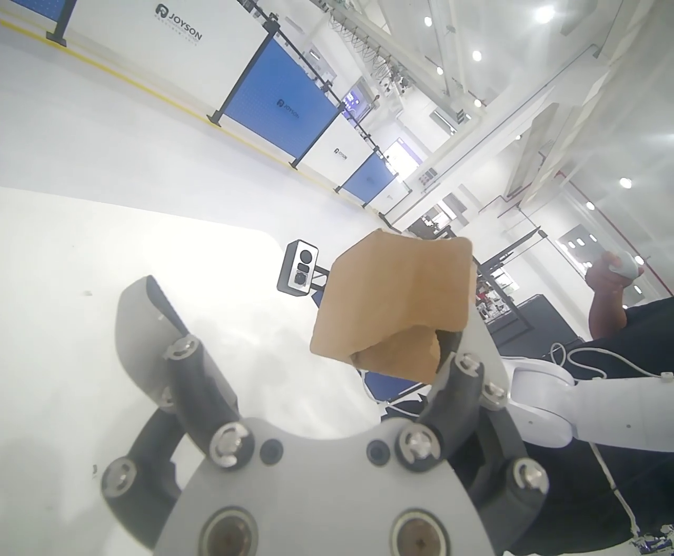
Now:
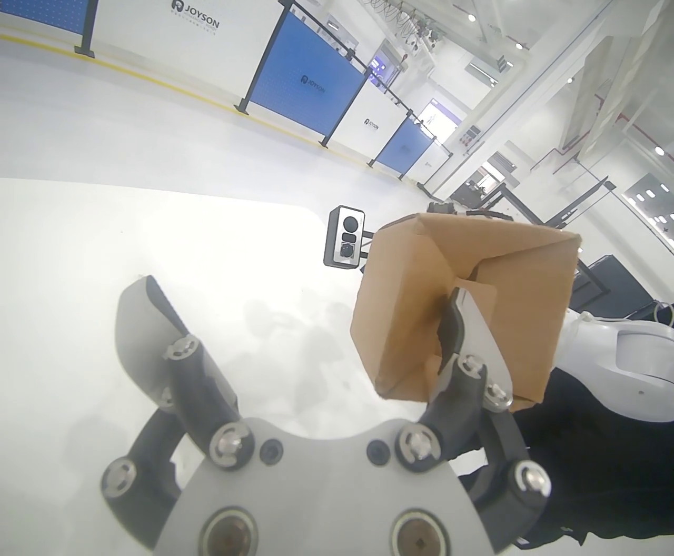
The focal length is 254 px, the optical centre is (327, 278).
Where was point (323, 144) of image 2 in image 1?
[293, 165]
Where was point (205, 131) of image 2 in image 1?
[174, 137]
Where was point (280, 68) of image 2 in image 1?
[258, 88]
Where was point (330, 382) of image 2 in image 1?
[272, 405]
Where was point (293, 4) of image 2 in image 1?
[277, 31]
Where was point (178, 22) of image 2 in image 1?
[160, 28]
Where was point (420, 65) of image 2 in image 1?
[391, 106]
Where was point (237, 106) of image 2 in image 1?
[210, 117]
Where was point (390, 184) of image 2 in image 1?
[354, 210]
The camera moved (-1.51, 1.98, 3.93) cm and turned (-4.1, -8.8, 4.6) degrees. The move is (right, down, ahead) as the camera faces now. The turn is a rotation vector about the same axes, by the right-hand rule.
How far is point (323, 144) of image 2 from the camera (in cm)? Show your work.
Match in image 1: (293, 165)
Lens distortion: small
Corrected for the turn = (293, 165) rotated by (4.1, 8.8, -4.6) degrees = (322, 146)
Parallax in y = 146 - 144 = 2 px, too small to triangulate
Estimated depth: about 378.0 cm
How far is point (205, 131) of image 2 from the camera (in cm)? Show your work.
Match in image 1: (174, 137)
Lens distortion: small
Corrected for the turn = (174, 137) rotated by (4.1, 8.8, -4.6) degrees = (207, 136)
Parallax in y = 136 - 131 = 5 px, too small to triangulate
Estimated depth: about 214.4 cm
